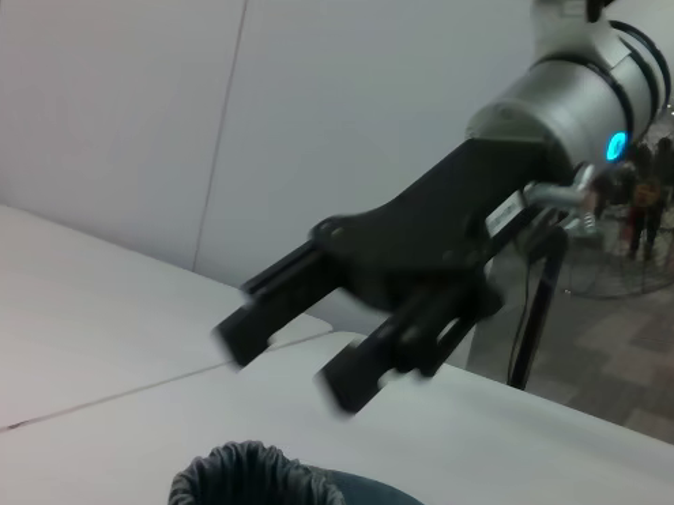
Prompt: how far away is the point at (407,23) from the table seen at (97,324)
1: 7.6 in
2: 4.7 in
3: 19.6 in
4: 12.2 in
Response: 3

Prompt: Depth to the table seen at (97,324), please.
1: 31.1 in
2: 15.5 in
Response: 1

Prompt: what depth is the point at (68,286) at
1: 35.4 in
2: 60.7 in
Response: 1

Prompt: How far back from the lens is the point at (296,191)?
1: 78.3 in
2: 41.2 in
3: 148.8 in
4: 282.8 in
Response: 2

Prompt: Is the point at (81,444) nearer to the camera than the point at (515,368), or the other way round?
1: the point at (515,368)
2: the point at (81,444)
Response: 2

